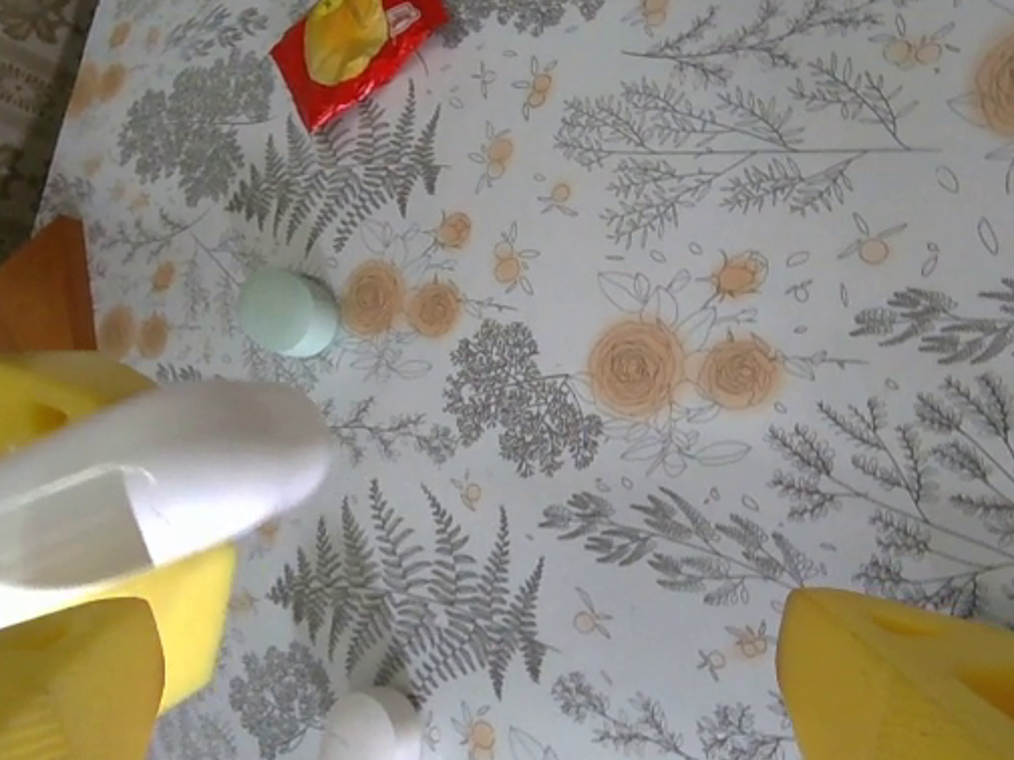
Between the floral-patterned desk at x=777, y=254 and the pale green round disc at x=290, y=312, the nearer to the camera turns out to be the floral-patterned desk.
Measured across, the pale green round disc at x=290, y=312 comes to 5.3 centimetres.
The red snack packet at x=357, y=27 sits 42.7 centimetres from the camera.
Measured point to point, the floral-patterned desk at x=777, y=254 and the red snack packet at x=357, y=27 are 25.8 centimetres apart.
